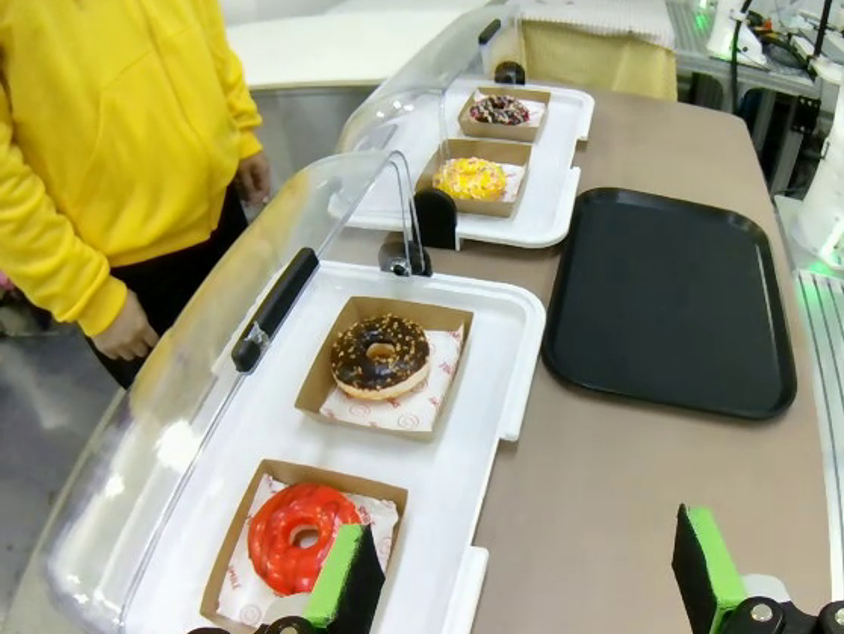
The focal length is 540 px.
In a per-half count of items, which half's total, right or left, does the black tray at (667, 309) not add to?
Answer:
Left
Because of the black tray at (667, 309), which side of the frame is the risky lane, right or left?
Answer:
Right
